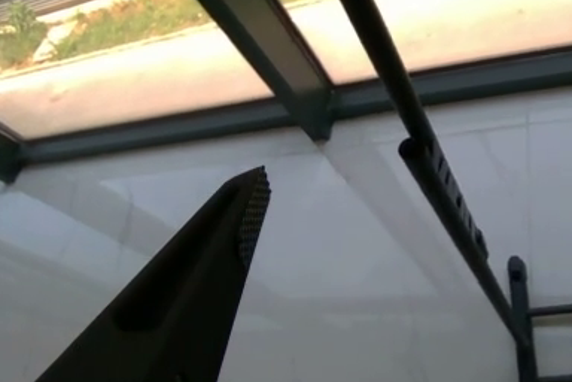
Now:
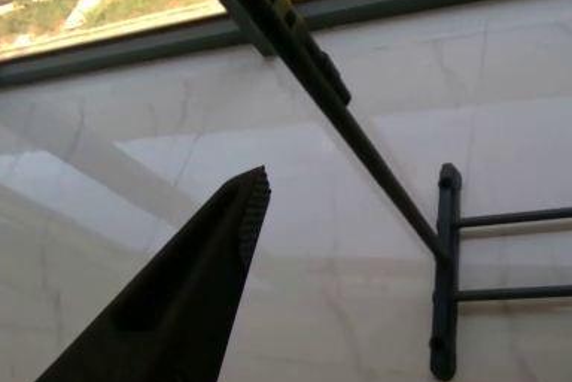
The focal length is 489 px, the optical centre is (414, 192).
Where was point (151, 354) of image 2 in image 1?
on the gripper
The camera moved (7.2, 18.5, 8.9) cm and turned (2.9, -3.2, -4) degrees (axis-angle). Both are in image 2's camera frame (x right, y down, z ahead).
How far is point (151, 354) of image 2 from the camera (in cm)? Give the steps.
In image 1: it moves with the camera, so can't triangulate
Depth by eye: about 13.1 cm
